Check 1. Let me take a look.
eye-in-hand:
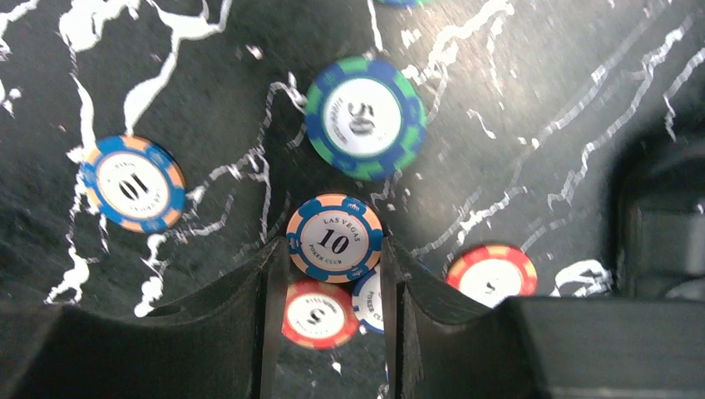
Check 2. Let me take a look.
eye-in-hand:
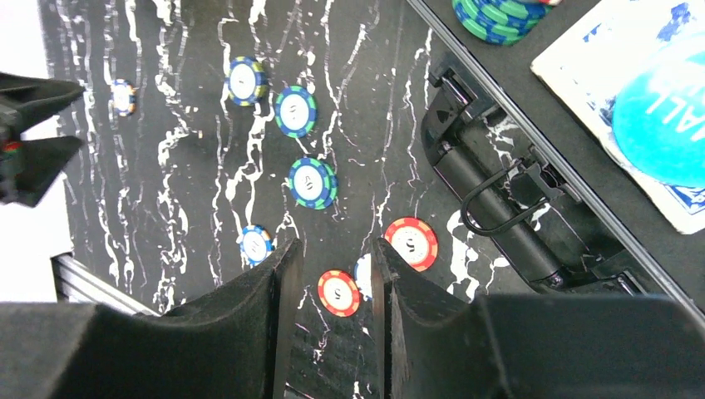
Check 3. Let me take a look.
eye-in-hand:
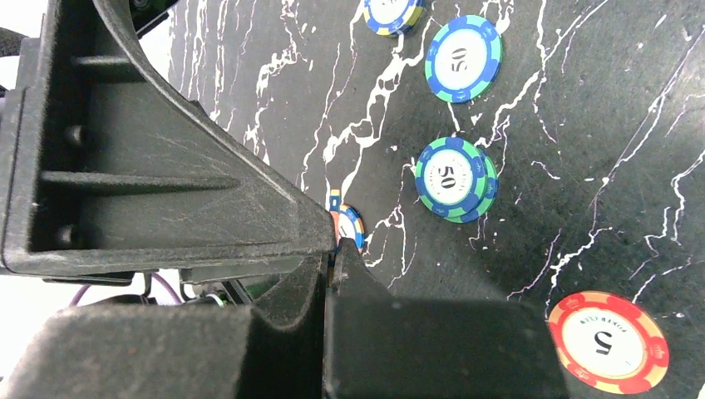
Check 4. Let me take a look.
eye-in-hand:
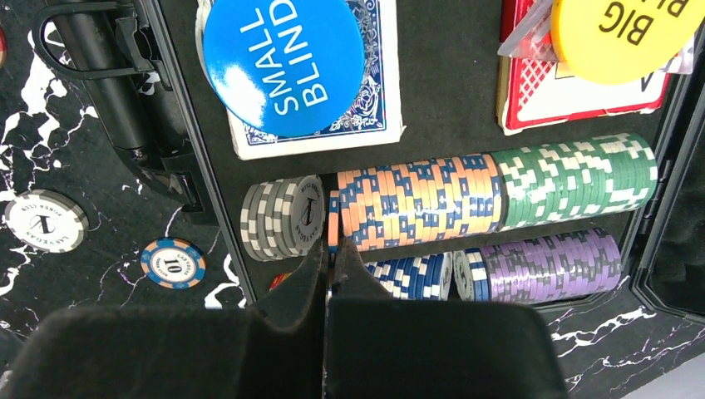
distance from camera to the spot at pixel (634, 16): 4.4 inches.
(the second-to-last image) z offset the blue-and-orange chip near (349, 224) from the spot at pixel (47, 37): 5.4 inches.
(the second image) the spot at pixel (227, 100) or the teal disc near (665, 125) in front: The teal disc near (665, 125).
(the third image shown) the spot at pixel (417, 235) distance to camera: 8.1 inches.
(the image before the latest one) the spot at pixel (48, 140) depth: 4.0 inches.
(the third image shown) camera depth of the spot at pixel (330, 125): 9.8 inches.
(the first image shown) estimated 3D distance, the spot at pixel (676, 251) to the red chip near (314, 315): 5.7 inches.
